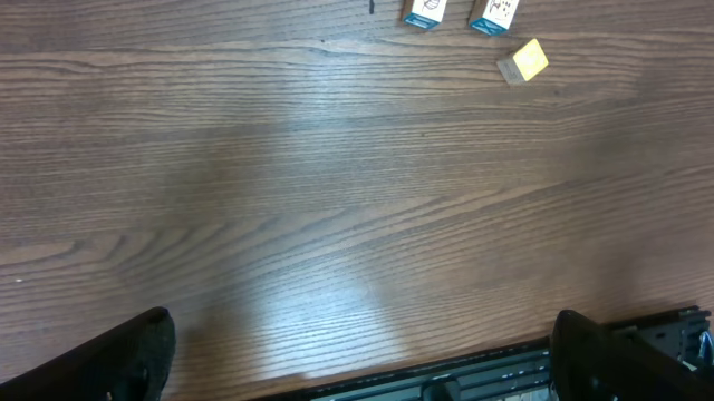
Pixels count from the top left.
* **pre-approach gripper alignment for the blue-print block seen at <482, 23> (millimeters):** 120 to the right; 73 up
